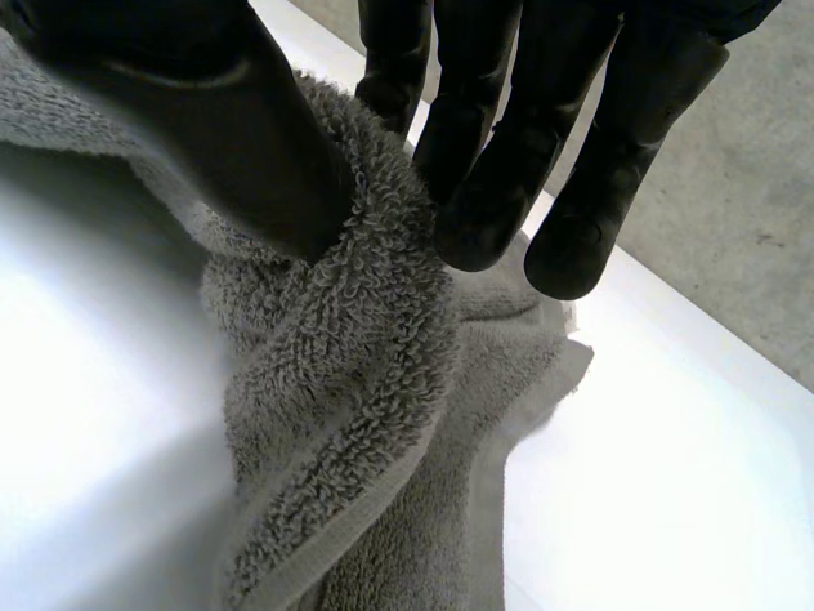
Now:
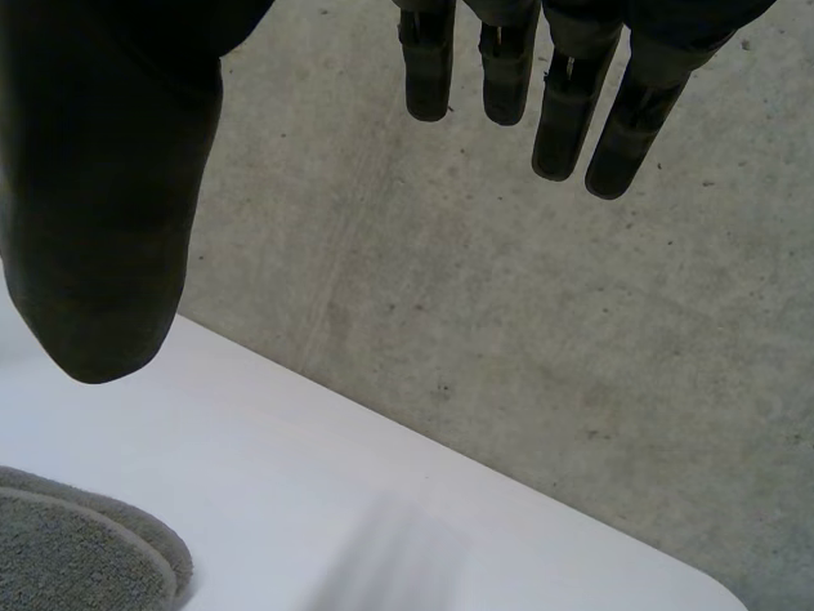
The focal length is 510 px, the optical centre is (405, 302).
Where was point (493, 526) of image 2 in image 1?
[624, 289]
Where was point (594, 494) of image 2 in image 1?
[739, 305]
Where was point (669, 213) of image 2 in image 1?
out of view
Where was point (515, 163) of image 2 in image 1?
out of view
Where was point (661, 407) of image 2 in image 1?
out of view
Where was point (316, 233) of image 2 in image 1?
out of view
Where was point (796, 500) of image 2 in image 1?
out of view
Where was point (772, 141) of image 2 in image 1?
out of view
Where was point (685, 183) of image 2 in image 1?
out of view
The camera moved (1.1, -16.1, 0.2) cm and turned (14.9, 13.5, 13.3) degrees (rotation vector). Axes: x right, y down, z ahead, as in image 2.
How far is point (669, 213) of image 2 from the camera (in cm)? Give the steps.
Match in image 1: out of view, so can't triangulate
Estimated depth ≈ 60.1 cm
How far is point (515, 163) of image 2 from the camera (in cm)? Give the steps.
Match in image 1: out of view, so can't triangulate
Estimated depth ≈ 63.9 cm
